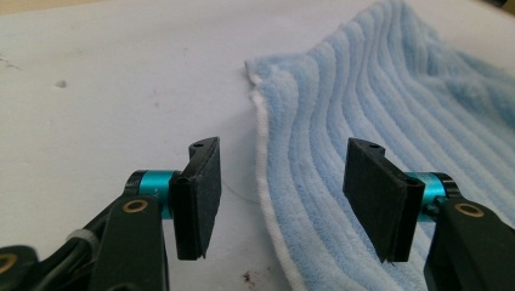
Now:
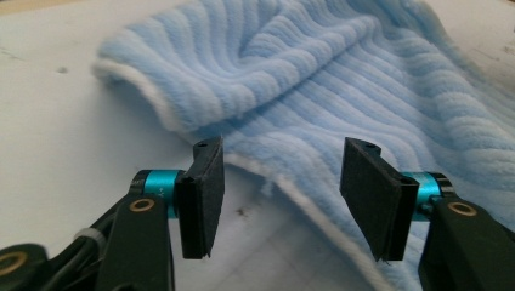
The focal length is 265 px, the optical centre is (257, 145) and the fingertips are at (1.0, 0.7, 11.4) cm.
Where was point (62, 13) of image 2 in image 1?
[68, 18]
